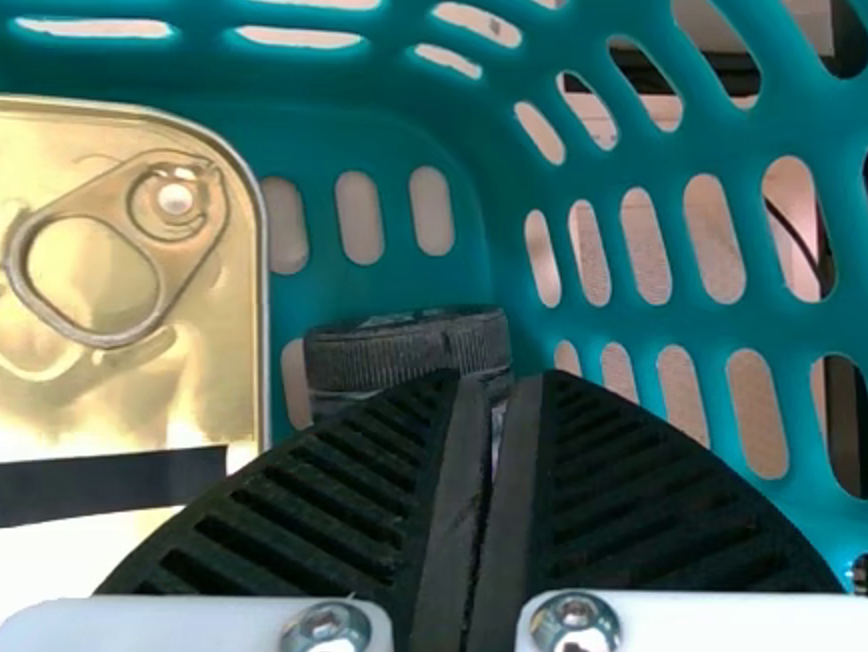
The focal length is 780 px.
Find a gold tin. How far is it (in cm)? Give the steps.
Position in the image: (115, 255)
Edges: (89, 105), (89, 453)
Size in pixels = 453 - 105 = 348 px
Real size ~ 5.0 cm
Distance from the camera = focal length * real size / size in pixels = 780 * 5.0 / 348 = 11.2 cm
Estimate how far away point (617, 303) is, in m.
0.15
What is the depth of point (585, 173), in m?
0.15
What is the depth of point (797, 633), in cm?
6.8
